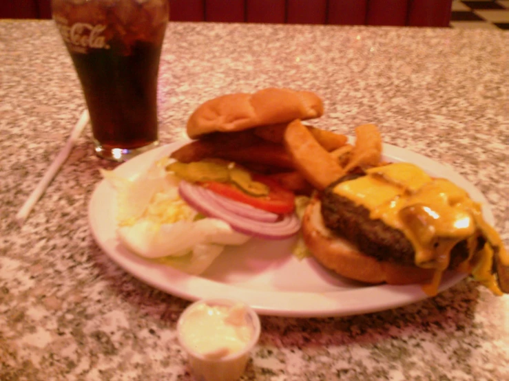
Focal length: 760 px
Q1. Between the red onion slice at pixel <237, 220> and the white drinking straw, which is further from where the shot was taken?
(A) the red onion slice
(B) the white drinking straw
A1. B

Q2. Let me know how far beyond the beef patty at pixel <373, 230> the toasted bun at pixel <253, 111> sits along the viewing direction.
(A) 8.6 cm
(B) 14.9 cm
(C) 44.7 cm
(D) 25.8 cm
A2. A

Q3. camera to the point at <82, 292> distance pls
(A) 12.9 cm
(B) 53.1 cm
(C) 107.5 cm
(D) 26.2 cm
A3. B

Q4. How far from the camera would you say the white ceramic plate is?
(A) 244.6 cm
(B) 150.7 cm
(C) 92.9 cm
(D) 57.2 cm
A4. D

